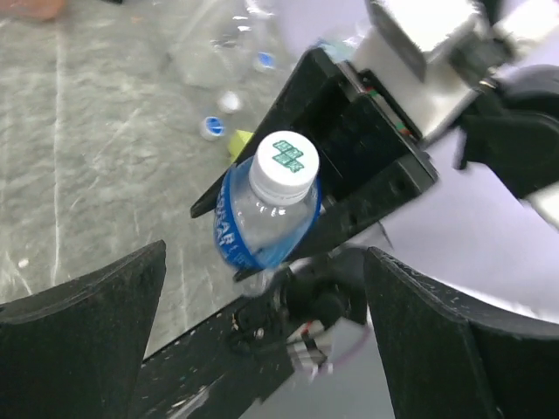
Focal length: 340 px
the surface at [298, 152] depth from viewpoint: 155 millimetres
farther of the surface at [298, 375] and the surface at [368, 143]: the surface at [298, 375]
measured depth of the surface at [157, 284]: 139 millimetres
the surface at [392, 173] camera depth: 167 millimetres
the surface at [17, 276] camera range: 296 millimetres
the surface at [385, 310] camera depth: 116 millimetres
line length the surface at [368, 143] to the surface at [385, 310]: 100 millimetres
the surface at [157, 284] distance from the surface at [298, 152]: 83 millimetres
